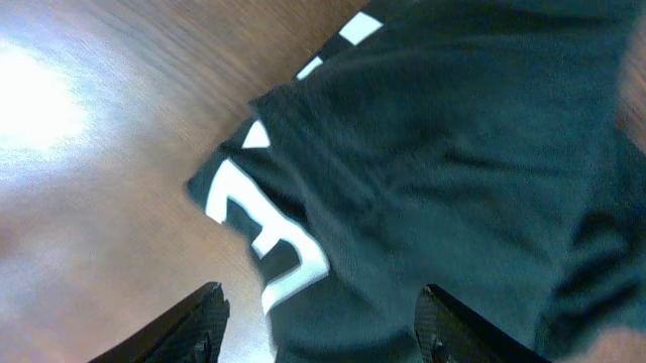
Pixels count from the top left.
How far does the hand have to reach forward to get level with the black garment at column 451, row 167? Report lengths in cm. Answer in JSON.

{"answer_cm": 9.0}

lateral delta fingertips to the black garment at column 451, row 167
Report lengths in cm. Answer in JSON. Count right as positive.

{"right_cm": 7.0}

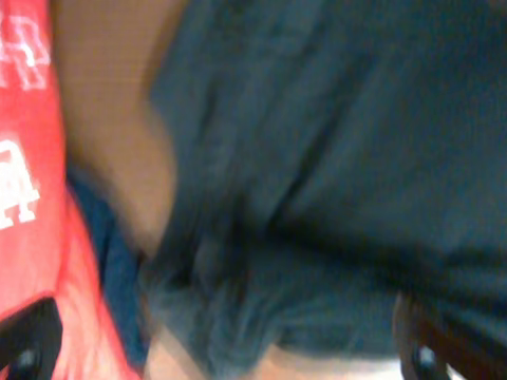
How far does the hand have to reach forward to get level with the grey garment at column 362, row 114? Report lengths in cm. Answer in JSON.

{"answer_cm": 19.8}

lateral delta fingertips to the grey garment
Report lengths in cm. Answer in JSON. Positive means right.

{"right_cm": 10.5}

